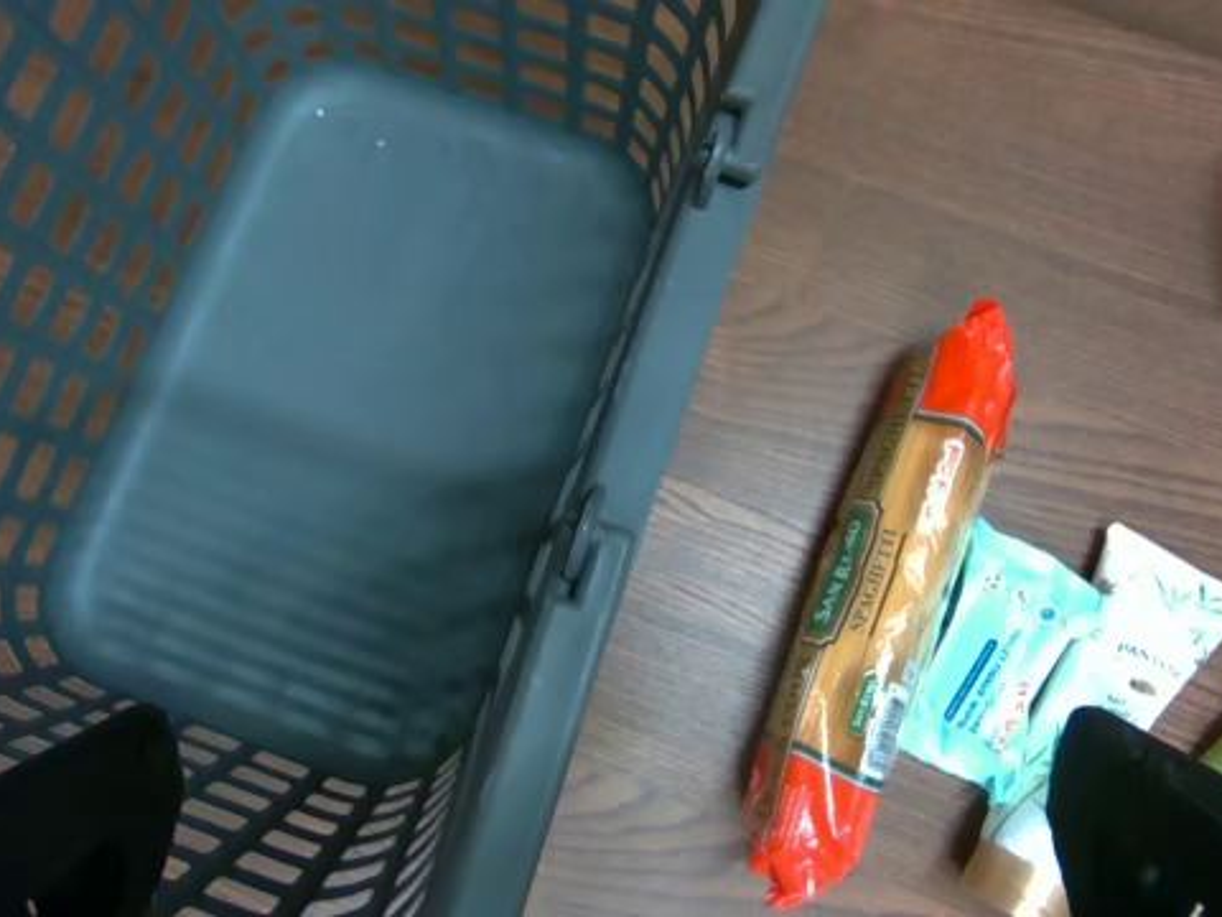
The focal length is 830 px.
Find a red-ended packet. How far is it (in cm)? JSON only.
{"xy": [899, 526], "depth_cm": 41.2}
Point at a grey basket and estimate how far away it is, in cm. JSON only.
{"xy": [255, 266], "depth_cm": 45.2}
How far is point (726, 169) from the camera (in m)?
0.20
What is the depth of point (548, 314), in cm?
45.2
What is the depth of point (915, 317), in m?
0.49
